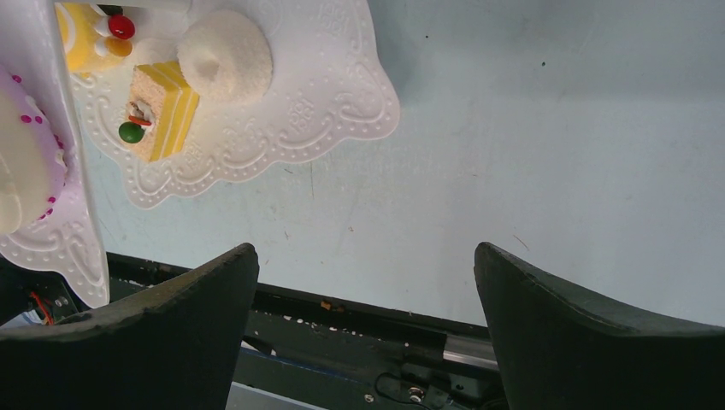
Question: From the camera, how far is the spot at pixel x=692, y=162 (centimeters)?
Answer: 19.0 cm

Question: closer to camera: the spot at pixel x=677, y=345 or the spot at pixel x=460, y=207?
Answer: the spot at pixel x=677, y=345

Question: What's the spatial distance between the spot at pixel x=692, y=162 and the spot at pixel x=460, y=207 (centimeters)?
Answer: 12.3 cm

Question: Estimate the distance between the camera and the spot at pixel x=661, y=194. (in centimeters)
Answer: 20.1 cm

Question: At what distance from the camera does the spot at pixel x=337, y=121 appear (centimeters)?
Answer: 22.9 cm

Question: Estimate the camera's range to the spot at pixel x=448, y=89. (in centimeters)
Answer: 21.3 cm

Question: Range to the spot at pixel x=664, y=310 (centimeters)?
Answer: 22.8 cm

